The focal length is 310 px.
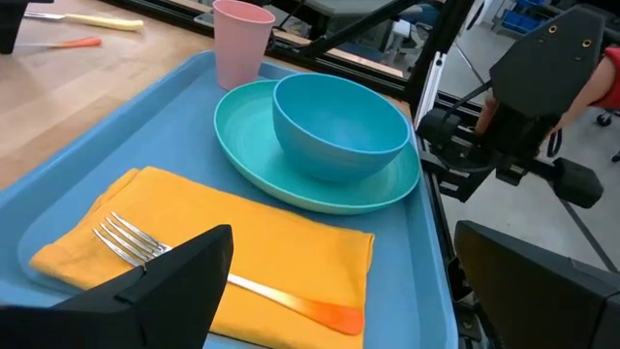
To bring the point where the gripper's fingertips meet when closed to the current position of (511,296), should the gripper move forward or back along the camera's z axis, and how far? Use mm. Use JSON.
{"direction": "back", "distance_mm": 29}

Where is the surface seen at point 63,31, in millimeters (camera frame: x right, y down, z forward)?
(-384, -226, 478)

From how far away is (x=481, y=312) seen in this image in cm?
26.5

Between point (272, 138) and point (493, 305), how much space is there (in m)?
0.339

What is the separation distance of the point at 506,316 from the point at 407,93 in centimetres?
59.4

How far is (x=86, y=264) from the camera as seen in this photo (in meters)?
0.214

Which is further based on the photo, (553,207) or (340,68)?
(553,207)

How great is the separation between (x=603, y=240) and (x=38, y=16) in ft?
10.007

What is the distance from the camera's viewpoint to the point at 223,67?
45.3 cm

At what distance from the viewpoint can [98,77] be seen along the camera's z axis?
414 millimetres

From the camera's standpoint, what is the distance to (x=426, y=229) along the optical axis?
12.73 inches

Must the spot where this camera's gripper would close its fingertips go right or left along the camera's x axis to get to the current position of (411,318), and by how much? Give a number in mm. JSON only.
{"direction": "right", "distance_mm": 74}

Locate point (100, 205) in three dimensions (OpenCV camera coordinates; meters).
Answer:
(-0.176, 0.022, 0.258)

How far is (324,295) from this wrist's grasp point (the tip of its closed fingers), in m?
0.159

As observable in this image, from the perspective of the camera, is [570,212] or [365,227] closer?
[365,227]

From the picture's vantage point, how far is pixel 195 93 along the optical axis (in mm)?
442

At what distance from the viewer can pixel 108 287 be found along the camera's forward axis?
0.211ft

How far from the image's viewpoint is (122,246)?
231 millimetres

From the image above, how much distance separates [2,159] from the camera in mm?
278

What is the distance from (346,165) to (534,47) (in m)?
0.182

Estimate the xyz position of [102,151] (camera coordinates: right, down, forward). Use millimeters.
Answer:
(-206, -26, 305)

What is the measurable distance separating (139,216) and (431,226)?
27.6 cm

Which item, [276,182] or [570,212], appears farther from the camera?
[570,212]

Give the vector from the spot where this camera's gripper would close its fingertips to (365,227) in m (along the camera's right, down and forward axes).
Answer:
(0.046, 0.033, 0.222)

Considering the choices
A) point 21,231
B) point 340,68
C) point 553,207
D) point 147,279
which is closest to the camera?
point 147,279

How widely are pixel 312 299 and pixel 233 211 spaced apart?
105 millimetres

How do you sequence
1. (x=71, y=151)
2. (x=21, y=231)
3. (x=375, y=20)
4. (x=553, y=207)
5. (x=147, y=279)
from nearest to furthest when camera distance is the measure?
1. (x=147, y=279)
2. (x=21, y=231)
3. (x=71, y=151)
4. (x=375, y=20)
5. (x=553, y=207)
